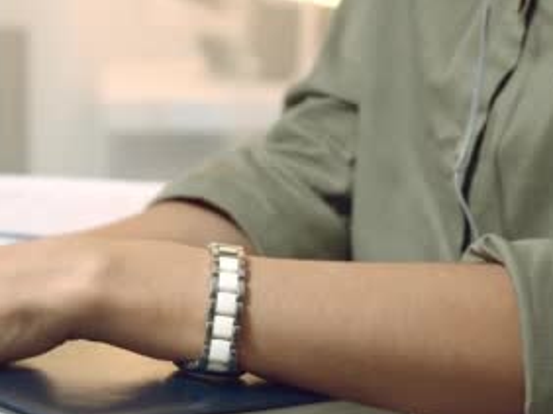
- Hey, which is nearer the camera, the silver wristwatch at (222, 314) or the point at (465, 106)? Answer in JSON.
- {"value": "silver wristwatch at (222, 314)"}
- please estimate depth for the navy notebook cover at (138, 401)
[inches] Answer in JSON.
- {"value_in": 33.3}
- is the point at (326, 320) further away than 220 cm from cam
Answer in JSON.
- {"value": false}
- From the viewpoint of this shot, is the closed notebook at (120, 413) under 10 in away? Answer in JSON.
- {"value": false}
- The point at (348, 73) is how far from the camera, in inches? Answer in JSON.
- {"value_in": 48.2}
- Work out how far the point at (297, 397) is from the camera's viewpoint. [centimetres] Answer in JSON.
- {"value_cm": 87.4}
